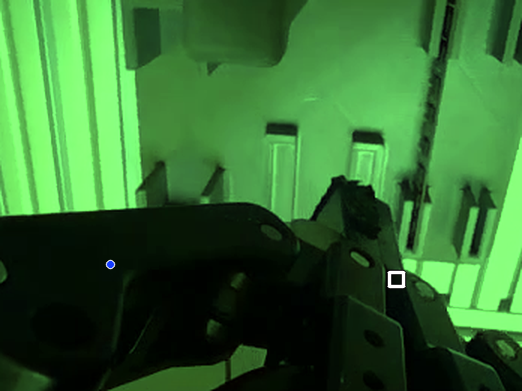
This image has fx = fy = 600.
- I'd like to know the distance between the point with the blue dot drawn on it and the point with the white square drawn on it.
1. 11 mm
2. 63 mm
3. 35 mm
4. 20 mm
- 2
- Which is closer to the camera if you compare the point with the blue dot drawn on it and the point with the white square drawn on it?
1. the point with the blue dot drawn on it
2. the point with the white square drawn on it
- 1
